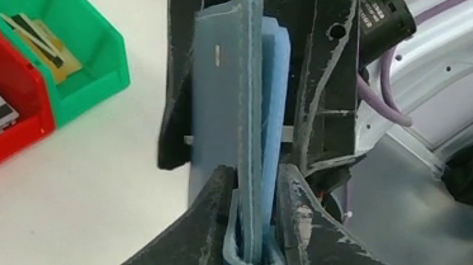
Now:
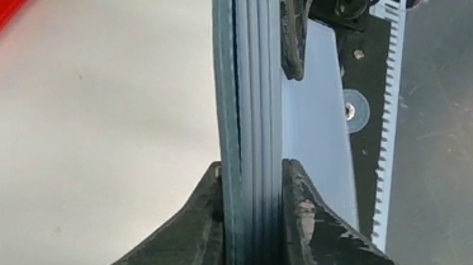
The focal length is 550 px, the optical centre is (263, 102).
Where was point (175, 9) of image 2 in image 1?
[131, 193]
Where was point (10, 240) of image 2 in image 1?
out of view
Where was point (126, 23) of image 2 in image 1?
[86, 195]
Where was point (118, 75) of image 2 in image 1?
[65, 239]
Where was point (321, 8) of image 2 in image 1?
hidden
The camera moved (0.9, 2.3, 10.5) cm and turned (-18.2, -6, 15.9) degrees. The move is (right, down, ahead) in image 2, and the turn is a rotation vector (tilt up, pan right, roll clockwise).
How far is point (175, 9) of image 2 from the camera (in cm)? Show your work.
Match in image 1: (131, 193)
Lens distortion: small
With the camera's turn undone = (131, 193) rotated by (18.2, 6, -15.9) degrees = (196, 43)
Parallax in y = 43 - 9 = 34 px
Pixels from centre = 43 - 102 = -59 px
Depth = (focal length * move down - pixels from centre * move ahead) / parallax = (550 * 2.3 - (-59) * 10.5) / 34 = (1265 - (-619.5)) / 34 = 1884.5 / 34 = 55.4 cm
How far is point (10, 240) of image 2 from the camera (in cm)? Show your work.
Match in image 1: out of view, so can't triangulate
Estimated depth ~ 40.7 cm
